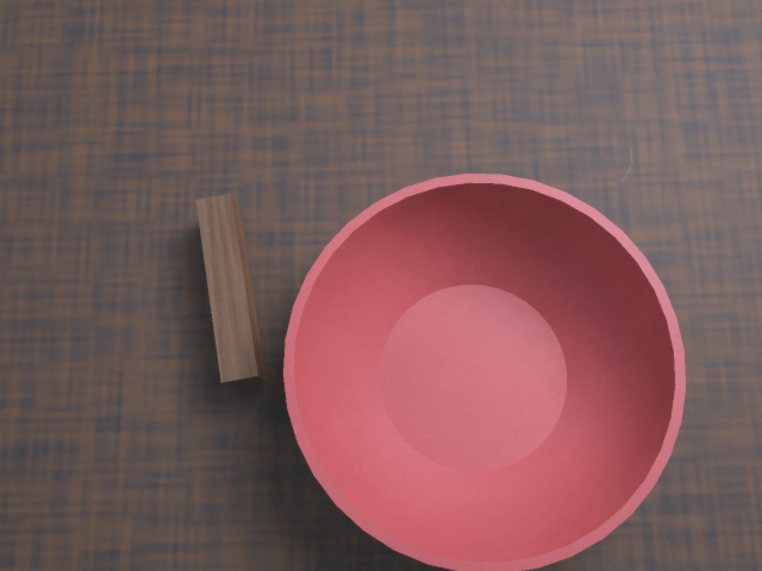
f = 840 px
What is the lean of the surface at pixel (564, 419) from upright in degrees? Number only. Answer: 57
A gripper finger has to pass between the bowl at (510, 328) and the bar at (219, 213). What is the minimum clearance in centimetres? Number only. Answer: 1.6
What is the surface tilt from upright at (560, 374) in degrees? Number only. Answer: 89
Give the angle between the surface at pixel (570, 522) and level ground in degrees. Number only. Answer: 64
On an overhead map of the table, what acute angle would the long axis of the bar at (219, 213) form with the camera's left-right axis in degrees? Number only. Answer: 80
